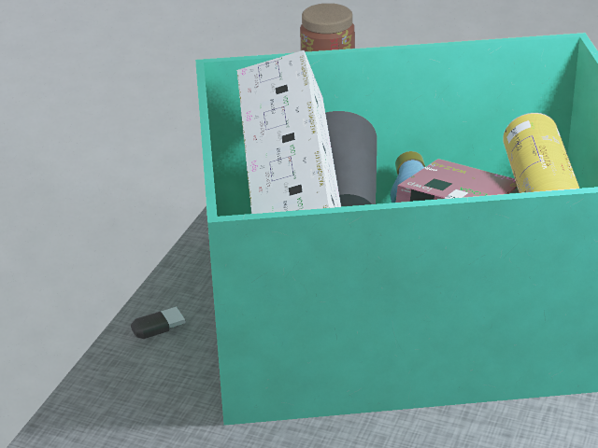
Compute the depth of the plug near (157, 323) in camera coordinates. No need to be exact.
49 inches
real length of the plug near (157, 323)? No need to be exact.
2 inches
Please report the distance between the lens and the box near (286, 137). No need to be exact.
45 inches
